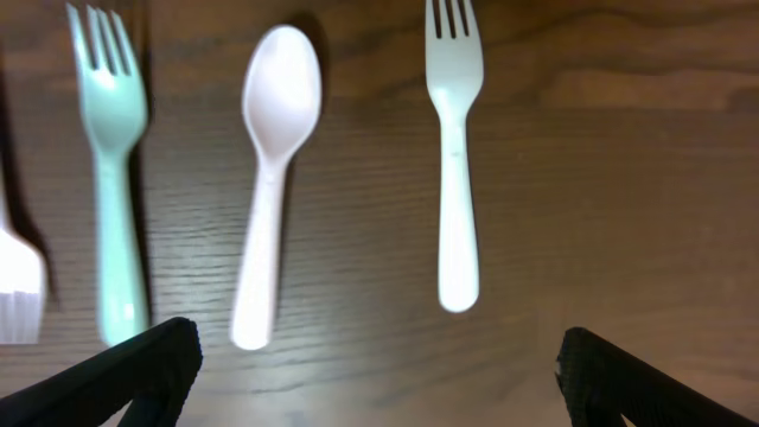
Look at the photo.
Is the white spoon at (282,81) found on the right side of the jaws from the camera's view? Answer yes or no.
no

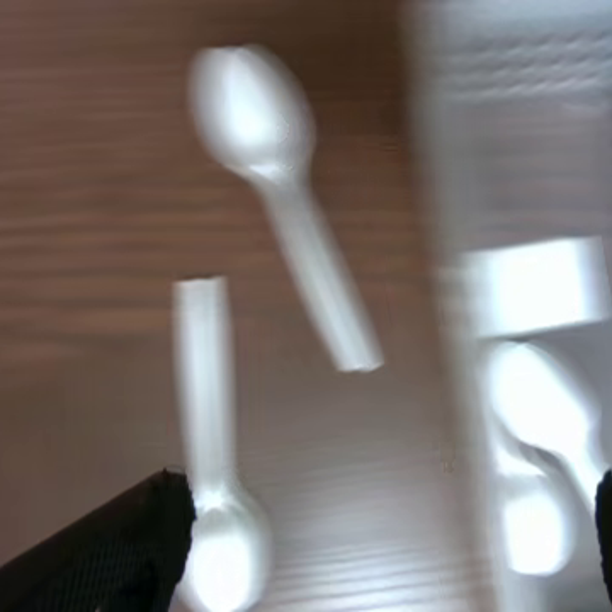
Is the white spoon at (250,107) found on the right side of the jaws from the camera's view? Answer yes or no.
no

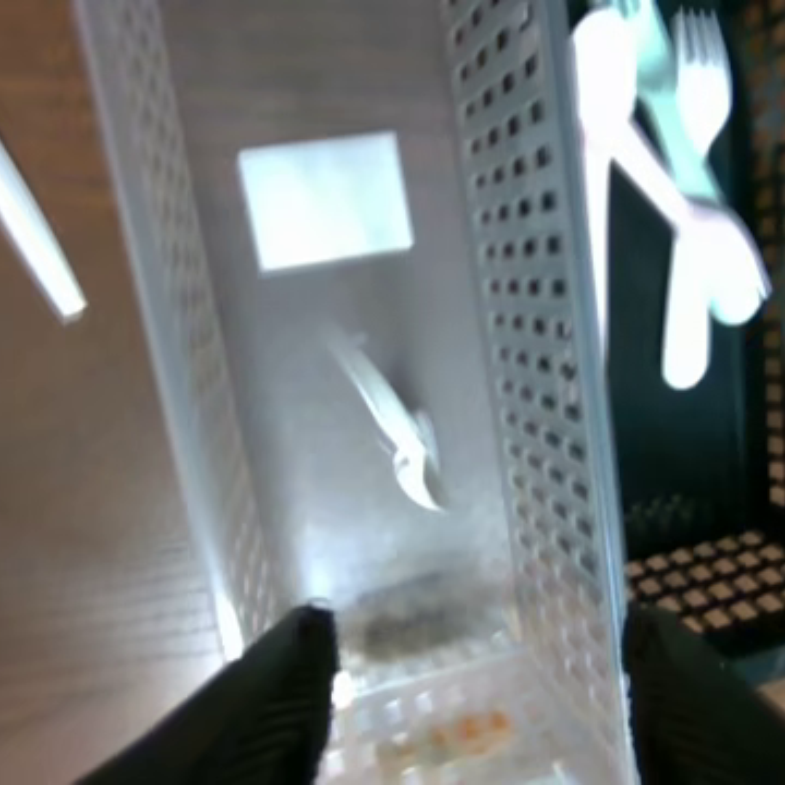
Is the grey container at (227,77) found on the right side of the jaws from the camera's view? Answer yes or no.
no

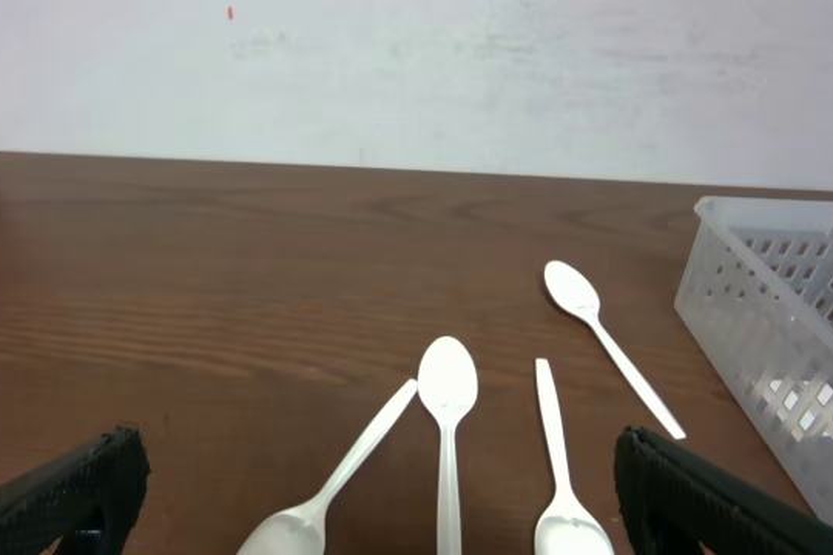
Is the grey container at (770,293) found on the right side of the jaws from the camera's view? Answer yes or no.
yes

